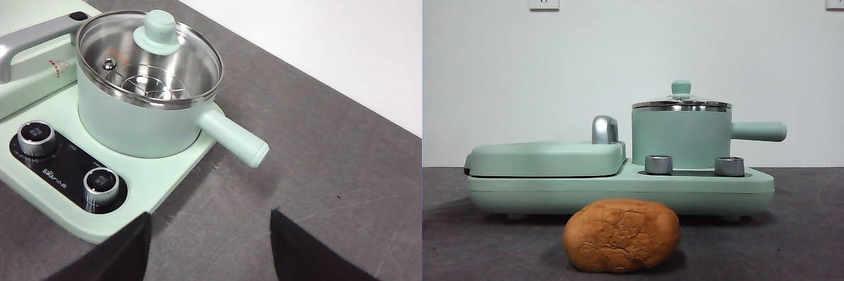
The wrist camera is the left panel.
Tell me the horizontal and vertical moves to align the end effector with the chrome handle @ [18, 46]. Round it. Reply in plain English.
Pointing the fingers straight at the chrome handle @ [18, 46] calls for a shift of 19 cm left and 5 cm up.
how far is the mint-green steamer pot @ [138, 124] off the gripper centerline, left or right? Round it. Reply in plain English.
To be in line with the mint-green steamer pot @ [138, 124], the fingertips should slide 7 cm left.
